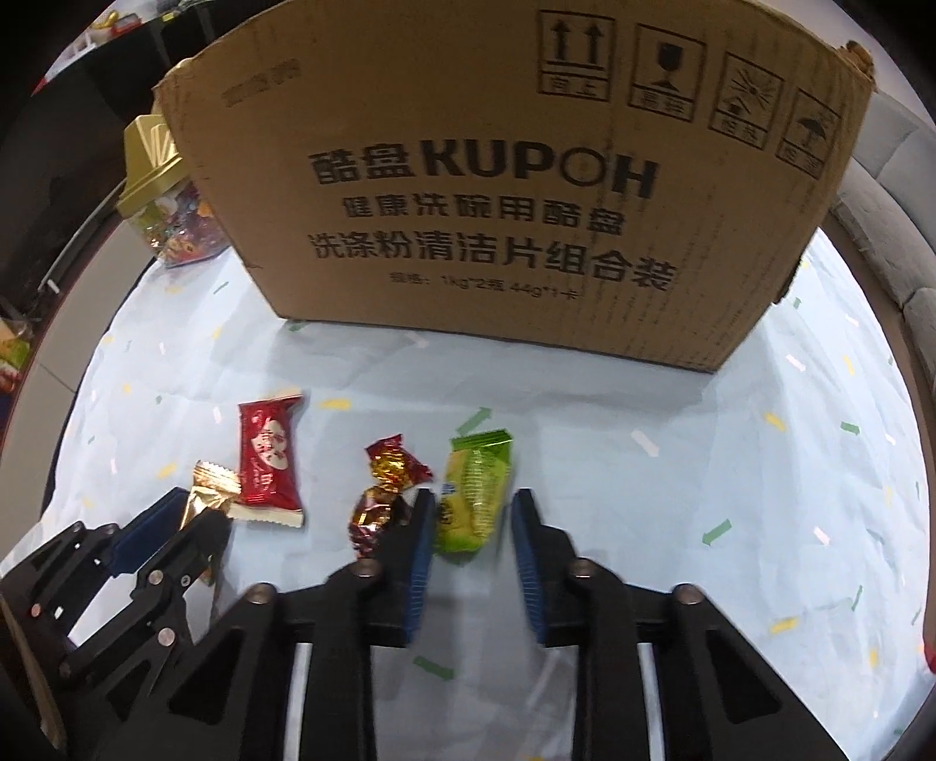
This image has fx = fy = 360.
**Question:** How far is the green packet near (x=479, y=460) from where the picture was taken, in m?
**Answer:** 0.117 meters

**Question:** How much length does the green packet near (x=479, y=460) have, in m?
**Answer:** 0.042 meters

**Question:** Would you mind estimating how wide the green packet near (x=479, y=460) is, in m?
**Answer:** 0.020 meters

